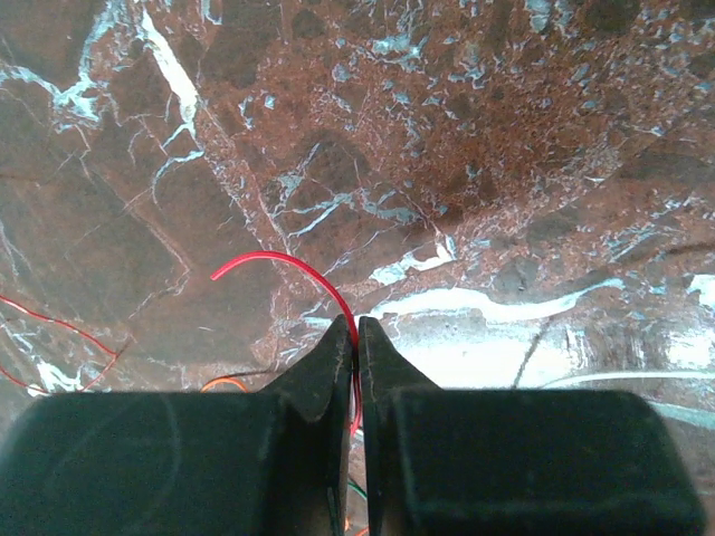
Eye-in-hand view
measured depth of the spot at pixel (329, 122) (cm) ... 15.0
distance from camera to the spot at pixel (200, 64) (cm) ... 15.9
the spot at pixel (84, 315) range from camera (cm) ... 27.5
excess range of the spot at pixel (139, 78) relative to the spot at pixel (336, 402) (cm) ... 9.6
distance camera to the spot at pixel (613, 385) (cm) ... 15.5
lens-to-spot at pixel (682, 262) distance (cm) ... 12.8
